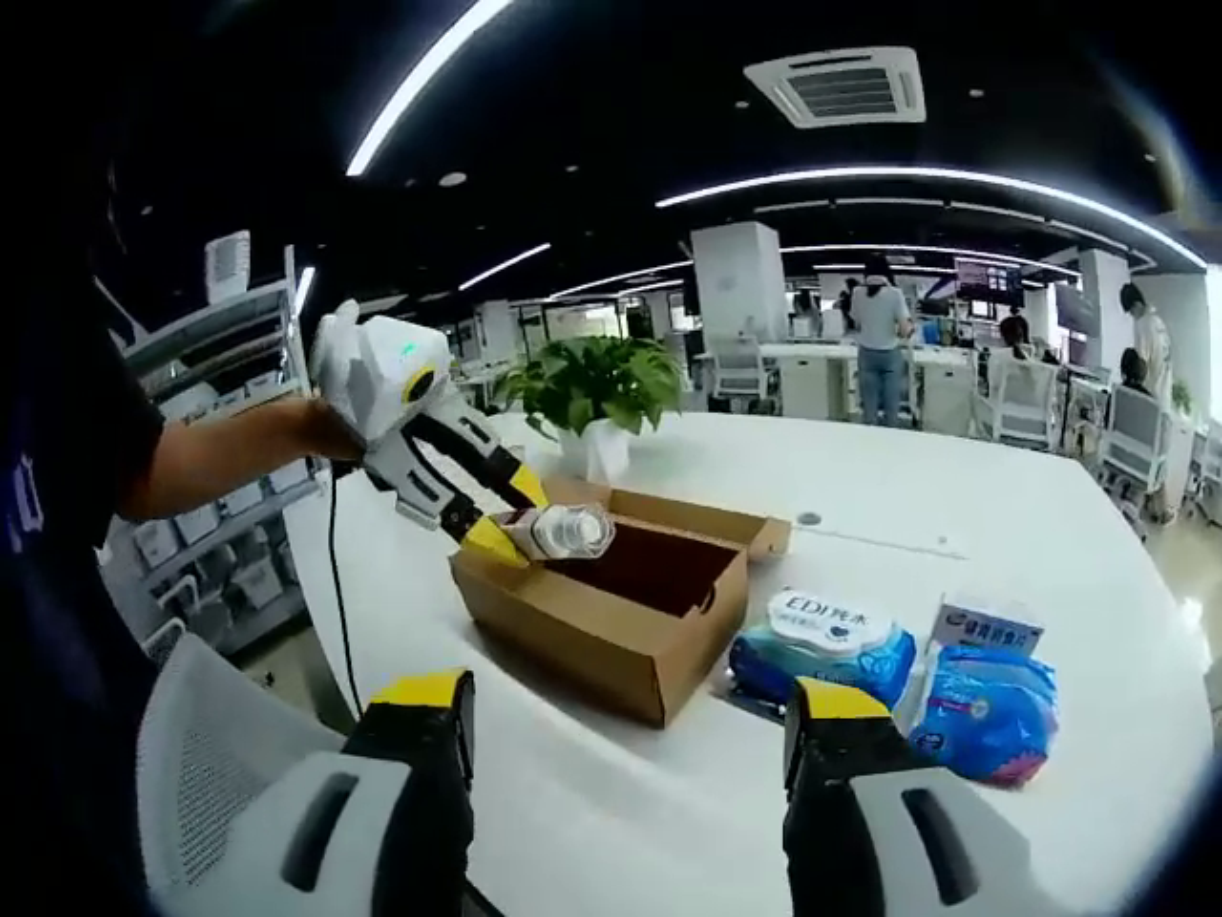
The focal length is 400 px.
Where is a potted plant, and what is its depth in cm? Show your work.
Pixel: (596, 386)
Endpoints: (553, 342), (636, 432)
Size in the image = √((636 − 553)² + (432 − 342)²) = 122 px
True size ≈ 23.6 cm
Depth = focal length × true size / size in the image = 400 × 23.6 / 122 = 77.4 cm
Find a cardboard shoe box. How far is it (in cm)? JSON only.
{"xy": [634, 625], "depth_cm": 41.8}
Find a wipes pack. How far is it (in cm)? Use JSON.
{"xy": [812, 639], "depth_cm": 27.1}
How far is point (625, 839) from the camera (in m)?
0.200
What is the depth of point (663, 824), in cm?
20.9
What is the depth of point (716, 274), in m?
4.958
